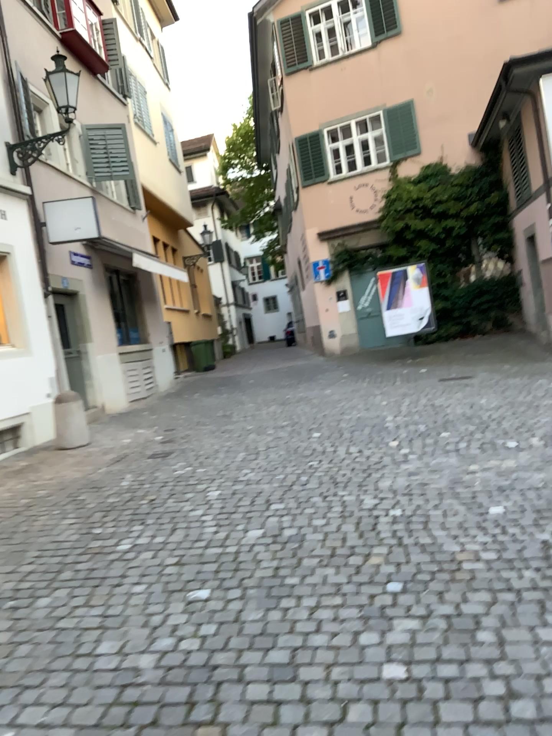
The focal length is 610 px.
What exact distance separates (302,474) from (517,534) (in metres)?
1.85

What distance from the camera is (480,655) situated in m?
2.25

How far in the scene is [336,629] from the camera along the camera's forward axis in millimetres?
2523

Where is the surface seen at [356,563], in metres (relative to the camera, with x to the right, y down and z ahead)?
(0.42, 1.04, 3.13)

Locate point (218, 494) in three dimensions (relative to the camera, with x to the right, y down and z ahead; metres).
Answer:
(-0.41, 0.99, 4.51)

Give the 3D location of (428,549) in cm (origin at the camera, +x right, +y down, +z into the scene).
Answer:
(81, 99, 322)

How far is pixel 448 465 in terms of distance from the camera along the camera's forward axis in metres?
4.70

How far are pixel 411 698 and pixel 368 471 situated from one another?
2673 millimetres

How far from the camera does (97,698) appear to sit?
2246 millimetres

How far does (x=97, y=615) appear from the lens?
2863mm

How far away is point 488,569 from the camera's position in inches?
115

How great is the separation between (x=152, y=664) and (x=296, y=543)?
4.00ft

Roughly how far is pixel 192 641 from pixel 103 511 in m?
2.02

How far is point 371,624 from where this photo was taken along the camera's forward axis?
2.54m

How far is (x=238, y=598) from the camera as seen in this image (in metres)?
2.89

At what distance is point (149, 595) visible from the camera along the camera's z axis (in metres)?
3.02
